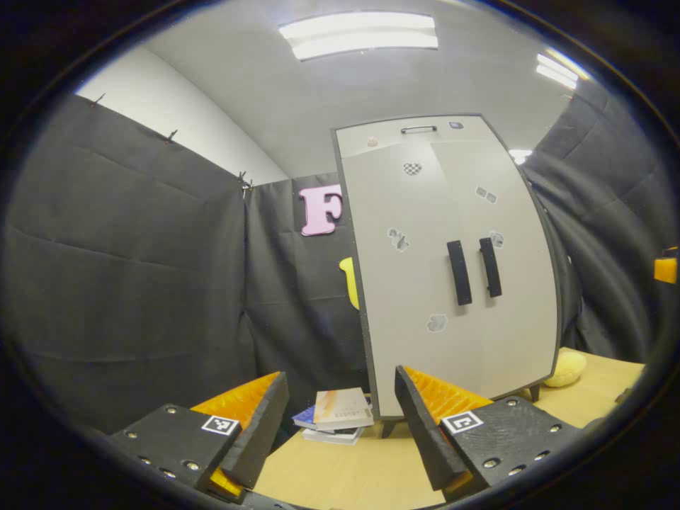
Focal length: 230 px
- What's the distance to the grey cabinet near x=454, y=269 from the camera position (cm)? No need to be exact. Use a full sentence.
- The grey cabinet near x=454, y=269 has a depth from the camera of 47 centimetres.
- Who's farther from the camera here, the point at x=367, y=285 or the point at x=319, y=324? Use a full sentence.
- Of the pair the point at x=367, y=285 and the point at x=319, y=324, the one farther out is the point at x=319, y=324.
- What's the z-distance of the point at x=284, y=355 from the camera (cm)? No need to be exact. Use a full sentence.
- Measured from the camera, the point at x=284, y=355 is 102 centimetres away.
